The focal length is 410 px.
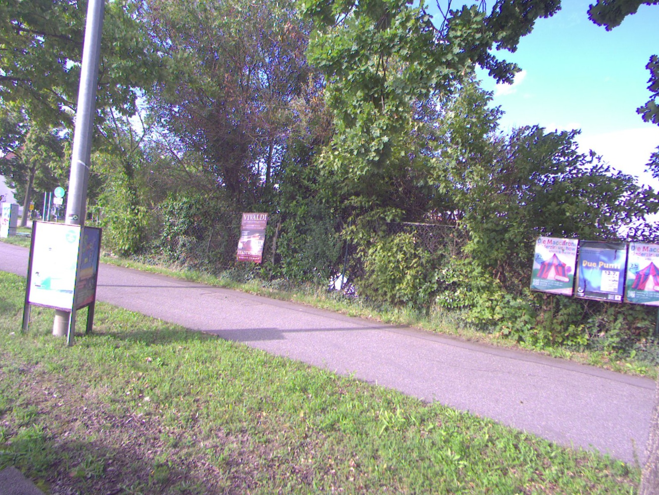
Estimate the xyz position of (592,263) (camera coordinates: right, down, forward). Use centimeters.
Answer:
(405, 24, 621)

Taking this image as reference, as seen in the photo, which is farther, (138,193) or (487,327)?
(138,193)

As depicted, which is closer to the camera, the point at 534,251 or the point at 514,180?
the point at 534,251

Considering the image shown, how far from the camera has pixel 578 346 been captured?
20.2 ft

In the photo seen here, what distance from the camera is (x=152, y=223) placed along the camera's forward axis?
12.2 meters

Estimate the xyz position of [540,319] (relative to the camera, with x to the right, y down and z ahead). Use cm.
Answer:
(335, 110, 638)

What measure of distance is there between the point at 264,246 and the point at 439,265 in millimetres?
4341

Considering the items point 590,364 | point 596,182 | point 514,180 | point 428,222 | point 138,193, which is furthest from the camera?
point 138,193

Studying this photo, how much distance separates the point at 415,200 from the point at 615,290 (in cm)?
422

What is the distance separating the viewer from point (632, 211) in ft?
19.0

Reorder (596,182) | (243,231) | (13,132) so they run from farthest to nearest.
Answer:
(13,132), (243,231), (596,182)

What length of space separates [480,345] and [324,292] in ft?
11.4

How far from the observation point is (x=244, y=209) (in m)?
11.0

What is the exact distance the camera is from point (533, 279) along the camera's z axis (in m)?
6.67

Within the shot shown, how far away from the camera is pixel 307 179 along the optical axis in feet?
30.5

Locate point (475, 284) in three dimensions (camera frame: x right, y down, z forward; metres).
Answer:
(2.52, 0.62, 6.99)

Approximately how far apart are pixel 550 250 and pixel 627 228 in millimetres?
1083

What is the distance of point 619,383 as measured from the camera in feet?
16.5

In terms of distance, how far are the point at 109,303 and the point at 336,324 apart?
147 inches

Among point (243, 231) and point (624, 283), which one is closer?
point (624, 283)

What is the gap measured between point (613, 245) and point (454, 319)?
265 cm

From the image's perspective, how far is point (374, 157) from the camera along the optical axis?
4.21 m

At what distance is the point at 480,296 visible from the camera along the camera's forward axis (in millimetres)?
6993
